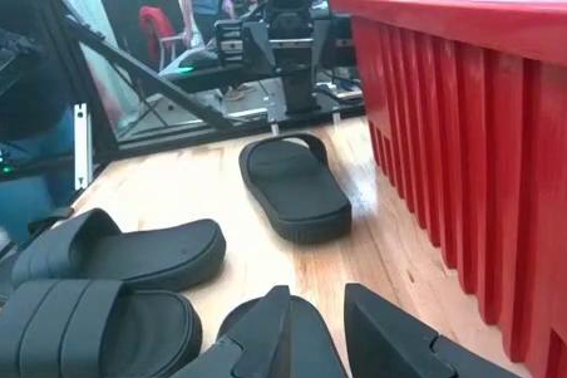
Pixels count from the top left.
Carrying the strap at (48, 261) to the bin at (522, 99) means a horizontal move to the right in the frame.
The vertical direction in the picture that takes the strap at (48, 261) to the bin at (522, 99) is up.
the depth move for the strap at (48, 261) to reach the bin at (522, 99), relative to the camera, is closer
